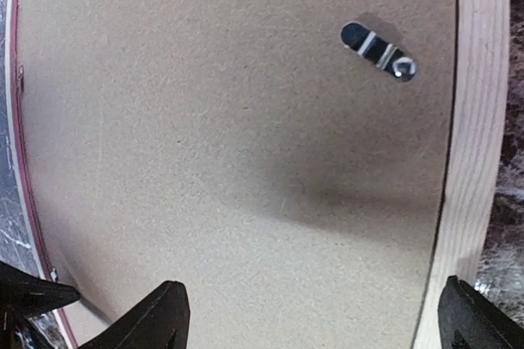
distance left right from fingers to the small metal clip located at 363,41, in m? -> 0.015 right
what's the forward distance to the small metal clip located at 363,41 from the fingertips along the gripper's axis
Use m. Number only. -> 0.045
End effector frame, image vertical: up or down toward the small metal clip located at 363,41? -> up
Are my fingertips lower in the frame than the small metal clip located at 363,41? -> yes
